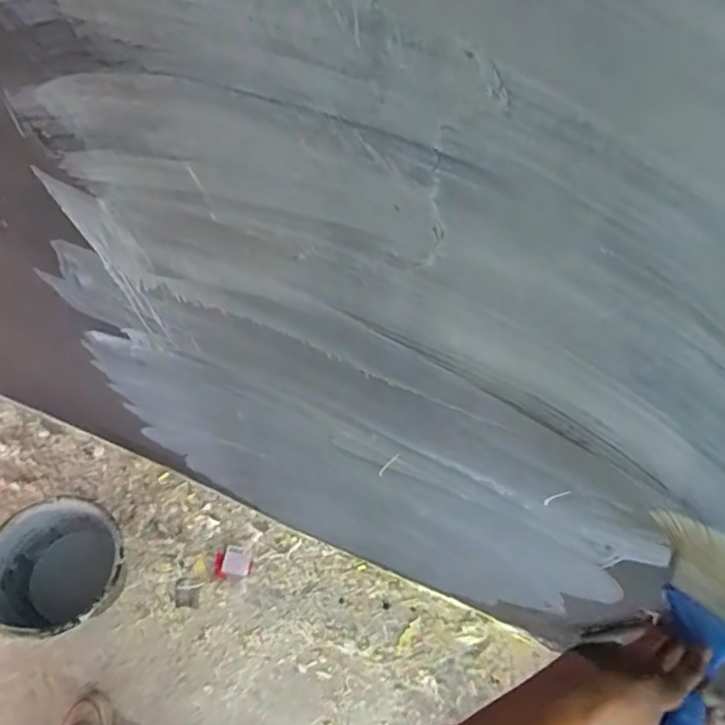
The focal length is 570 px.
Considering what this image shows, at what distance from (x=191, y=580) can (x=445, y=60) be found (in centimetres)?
138.4

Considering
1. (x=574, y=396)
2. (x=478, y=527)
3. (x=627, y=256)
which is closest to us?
(x=627, y=256)

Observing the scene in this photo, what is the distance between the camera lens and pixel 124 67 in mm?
381

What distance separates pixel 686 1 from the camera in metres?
0.22

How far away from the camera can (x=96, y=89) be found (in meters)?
0.41

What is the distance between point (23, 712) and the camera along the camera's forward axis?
1.27 m

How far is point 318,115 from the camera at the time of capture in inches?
13.50

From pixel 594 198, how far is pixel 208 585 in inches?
52.97

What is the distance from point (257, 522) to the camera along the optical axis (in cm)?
144.8

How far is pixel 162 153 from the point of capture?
1.437 ft

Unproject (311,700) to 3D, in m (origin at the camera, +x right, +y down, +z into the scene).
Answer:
(-0.115, 0.763, 1.280)

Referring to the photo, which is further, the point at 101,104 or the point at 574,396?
the point at 574,396

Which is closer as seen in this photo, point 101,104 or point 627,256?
point 627,256

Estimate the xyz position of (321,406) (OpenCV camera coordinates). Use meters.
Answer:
(-0.049, 0.053, 0.700)

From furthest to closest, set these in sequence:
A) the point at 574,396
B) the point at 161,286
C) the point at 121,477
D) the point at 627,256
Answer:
the point at 121,477
the point at 161,286
the point at 574,396
the point at 627,256

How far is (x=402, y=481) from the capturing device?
80.3 cm

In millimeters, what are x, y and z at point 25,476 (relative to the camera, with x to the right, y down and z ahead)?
(-882, 300, 1526)

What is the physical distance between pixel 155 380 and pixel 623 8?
0.83 metres

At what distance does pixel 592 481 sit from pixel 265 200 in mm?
411

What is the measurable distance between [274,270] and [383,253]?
12.0 centimetres

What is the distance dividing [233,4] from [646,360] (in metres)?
0.34

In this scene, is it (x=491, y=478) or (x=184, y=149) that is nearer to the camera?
(x=184, y=149)

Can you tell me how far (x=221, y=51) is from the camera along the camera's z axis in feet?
1.10
